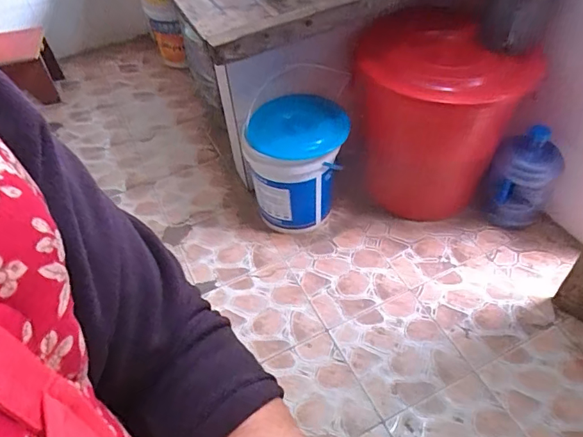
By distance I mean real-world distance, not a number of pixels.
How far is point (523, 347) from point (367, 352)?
1.386ft

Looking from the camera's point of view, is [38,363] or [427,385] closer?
[38,363]

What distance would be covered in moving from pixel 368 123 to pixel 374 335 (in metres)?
0.661

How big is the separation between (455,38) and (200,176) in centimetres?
103.1

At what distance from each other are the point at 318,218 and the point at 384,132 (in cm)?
35.8

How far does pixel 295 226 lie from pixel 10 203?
4.773 feet

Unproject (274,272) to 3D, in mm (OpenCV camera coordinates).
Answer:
(-55, 175, 1541)

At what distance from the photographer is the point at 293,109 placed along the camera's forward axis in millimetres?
1424

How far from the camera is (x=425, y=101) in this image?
1318mm

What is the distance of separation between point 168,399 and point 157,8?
7.584ft

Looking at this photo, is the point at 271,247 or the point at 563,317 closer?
the point at 563,317

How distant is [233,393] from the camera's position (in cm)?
30.7

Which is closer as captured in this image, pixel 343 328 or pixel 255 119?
pixel 343 328

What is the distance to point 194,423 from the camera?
29.7 centimetres

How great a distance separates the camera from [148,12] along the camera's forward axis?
2.294 meters

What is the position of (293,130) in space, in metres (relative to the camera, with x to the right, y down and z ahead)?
(0.007, -0.261, 1.407)

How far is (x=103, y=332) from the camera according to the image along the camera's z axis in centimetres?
23.0

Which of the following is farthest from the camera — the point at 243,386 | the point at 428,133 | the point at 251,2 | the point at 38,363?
the point at 428,133

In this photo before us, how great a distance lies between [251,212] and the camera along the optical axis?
1642 millimetres

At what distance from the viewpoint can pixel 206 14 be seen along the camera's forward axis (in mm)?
1212

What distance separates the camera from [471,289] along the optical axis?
57.00 inches

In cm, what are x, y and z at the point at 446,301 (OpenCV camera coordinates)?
(47.1, 25.2, 142.9)

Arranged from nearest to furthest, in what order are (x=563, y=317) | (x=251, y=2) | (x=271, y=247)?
(x=251, y=2) < (x=563, y=317) < (x=271, y=247)
